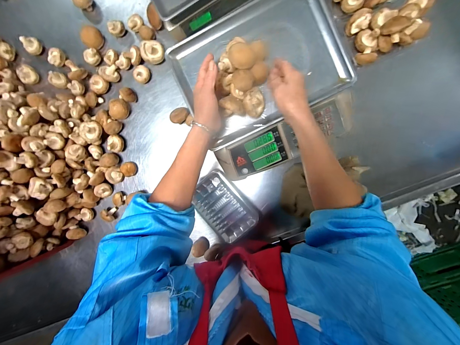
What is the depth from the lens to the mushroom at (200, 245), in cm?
59.0
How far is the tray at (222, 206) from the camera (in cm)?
57.0
